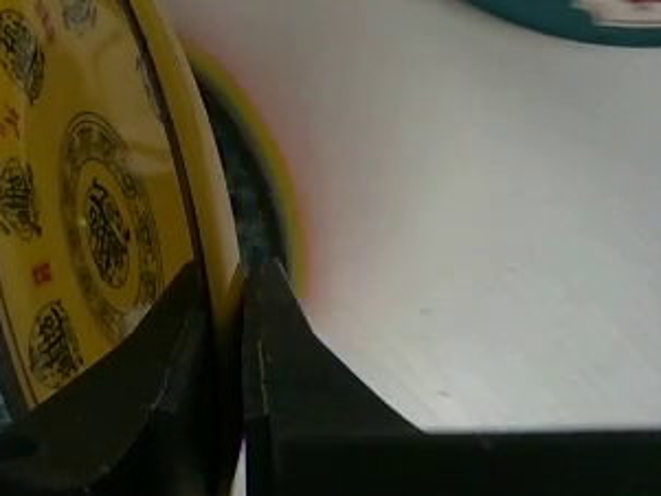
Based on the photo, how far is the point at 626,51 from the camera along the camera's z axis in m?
0.234

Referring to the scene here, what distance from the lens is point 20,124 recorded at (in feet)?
0.634

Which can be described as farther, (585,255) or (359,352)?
(359,352)

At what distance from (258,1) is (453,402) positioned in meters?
0.134

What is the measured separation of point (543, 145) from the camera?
0.806 ft

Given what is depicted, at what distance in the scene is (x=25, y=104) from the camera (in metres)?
0.191

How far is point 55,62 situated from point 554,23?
119 mm

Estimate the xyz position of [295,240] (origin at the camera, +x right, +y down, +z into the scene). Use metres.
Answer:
(-0.010, -0.002, 0.246)

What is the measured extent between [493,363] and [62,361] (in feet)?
0.412

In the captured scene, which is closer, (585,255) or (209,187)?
(209,187)

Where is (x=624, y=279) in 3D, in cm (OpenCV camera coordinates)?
(8.1, 0.8, 24.7)

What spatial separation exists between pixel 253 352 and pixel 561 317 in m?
0.170

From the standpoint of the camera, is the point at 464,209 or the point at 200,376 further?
the point at 464,209

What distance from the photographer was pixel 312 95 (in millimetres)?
260

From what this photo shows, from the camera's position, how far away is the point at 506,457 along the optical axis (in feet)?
0.114

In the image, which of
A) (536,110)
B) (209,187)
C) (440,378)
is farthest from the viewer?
(440,378)

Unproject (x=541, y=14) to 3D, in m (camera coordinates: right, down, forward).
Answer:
(0.052, -0.058, 0.214)

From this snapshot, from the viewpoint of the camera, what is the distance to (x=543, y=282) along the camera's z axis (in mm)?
253

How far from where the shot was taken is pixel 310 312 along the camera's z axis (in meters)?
0.274

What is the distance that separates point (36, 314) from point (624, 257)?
157 millimetres

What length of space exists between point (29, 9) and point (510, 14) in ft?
0.378

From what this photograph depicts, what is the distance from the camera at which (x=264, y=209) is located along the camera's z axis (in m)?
0.237

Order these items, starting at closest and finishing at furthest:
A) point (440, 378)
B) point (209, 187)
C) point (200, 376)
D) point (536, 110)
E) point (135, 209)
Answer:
1. point (200, 376)
2. point (209, 187)
3. point (135, 209)
4. point (536, 110)
5. point (440, 378)
